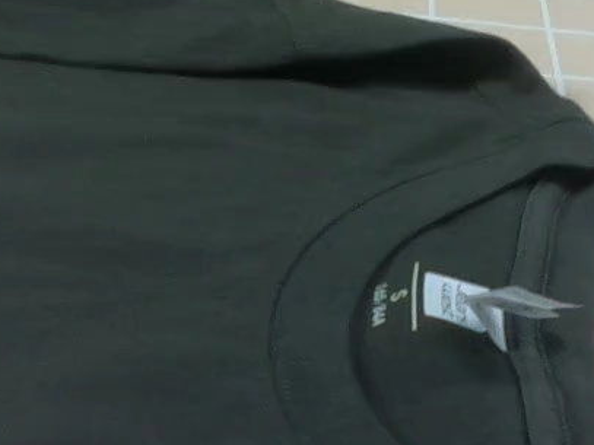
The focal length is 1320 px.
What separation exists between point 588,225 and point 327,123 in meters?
0.096

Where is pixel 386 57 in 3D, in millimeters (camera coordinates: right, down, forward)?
(31, -58, 465)

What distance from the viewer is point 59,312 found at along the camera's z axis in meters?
0.354

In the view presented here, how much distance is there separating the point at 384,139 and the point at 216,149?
0.055 metres

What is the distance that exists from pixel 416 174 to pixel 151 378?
124 mm

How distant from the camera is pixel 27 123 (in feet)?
1.406

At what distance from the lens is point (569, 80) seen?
1.562 ft

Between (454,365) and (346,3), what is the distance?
7.51 inches

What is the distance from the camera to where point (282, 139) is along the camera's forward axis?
431 millimetres

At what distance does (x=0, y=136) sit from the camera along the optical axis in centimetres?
42.1

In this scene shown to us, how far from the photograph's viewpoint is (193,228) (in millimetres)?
388

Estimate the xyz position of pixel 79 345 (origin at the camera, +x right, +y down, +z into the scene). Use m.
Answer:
(-0.056, 0.032, 0.344)

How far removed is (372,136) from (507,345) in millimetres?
109

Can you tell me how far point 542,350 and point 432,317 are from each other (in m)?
0.031

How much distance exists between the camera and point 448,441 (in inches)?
12.68

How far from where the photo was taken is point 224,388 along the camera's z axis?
0.334 metres

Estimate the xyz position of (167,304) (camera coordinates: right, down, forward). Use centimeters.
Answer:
(-3.5, 2.2, 36.0)

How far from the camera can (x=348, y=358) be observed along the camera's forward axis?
0.345 m
